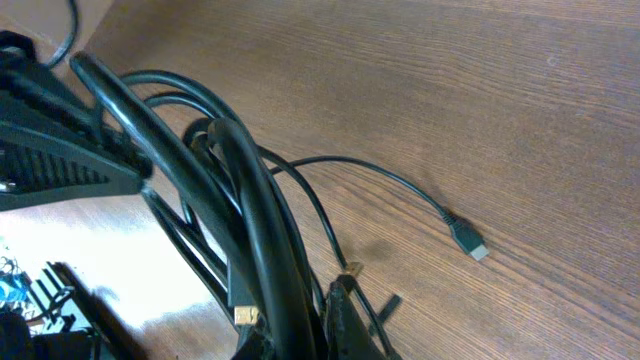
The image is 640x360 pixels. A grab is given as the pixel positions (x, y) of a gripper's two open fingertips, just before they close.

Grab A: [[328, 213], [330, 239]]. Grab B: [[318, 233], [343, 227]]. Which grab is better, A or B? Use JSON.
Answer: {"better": "B", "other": "slips"}

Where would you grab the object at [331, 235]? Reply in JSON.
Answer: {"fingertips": [[318, 232], [342, 225]]}

